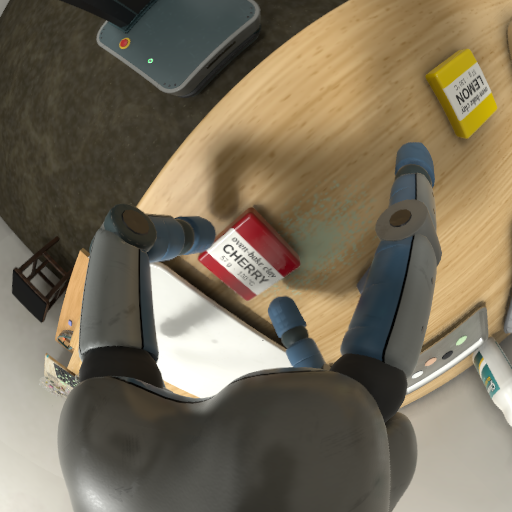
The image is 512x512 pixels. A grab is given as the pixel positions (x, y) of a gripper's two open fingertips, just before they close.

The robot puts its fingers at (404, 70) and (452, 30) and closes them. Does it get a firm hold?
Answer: No

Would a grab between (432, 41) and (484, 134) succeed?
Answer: Yes

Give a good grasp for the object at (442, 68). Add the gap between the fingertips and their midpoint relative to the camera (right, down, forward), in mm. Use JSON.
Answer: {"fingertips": [[435, 47], [479, 133]], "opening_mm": 77, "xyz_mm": [153, -123, 94]}

